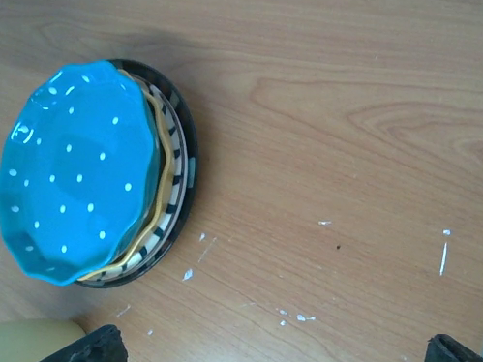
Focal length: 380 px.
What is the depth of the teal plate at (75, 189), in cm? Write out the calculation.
Physical span ≈ 19.0 cm
Edge pixels: (43, 279), (114, 67)
Span in the image = √((114 − 43)² + (279 − 67)²) = 224 px
Distance from the camera = focal length × physical span ÷ span in the image = 380 × 19.0 ÷ 224 = 32.2 cm
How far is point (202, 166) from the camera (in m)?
0.355
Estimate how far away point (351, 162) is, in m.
0.302
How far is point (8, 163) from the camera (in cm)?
37.2
